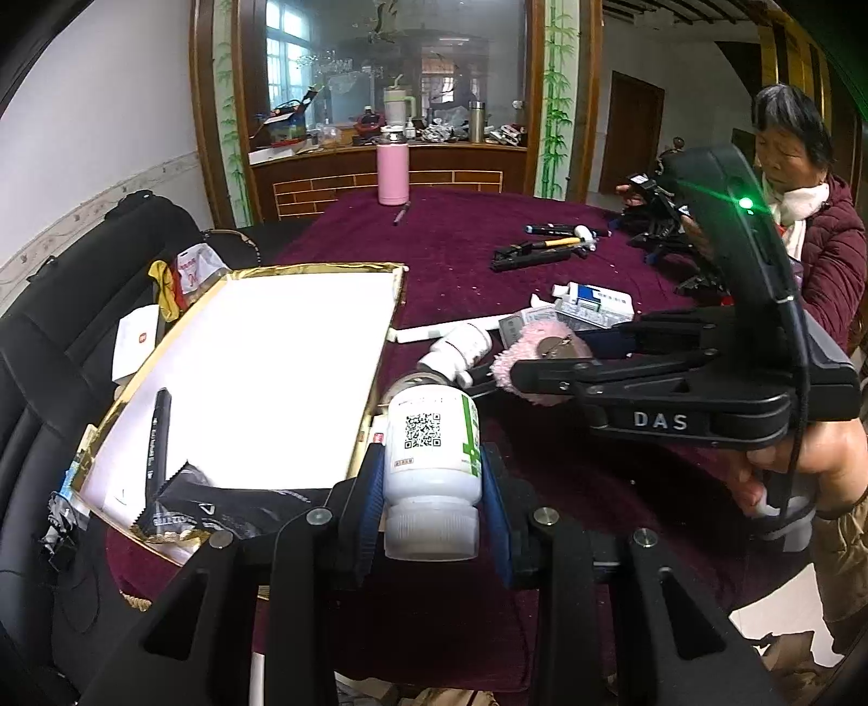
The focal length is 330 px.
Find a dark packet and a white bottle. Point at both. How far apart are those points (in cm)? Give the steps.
Dark packet: at (188, 508), depth ≈ 13.4 cm
White bottle: at (432, 484), depth ≈ 9.6 cm
Offset in the image plane ≈ 14.0 cm
Depth offset = 13.4 - 9.6 = 3.8 cm
Distance = √(offset in the image plane² + depth offset²) = √(14.0² + 3.8²) = 14.5 cm
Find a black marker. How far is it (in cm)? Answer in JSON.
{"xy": [158, 437], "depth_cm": 20.1}
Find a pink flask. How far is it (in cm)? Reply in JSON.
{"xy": [393, 150], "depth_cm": 58.7}
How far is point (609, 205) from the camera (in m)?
3.26
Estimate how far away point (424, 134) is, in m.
1.09
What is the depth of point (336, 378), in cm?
27.3
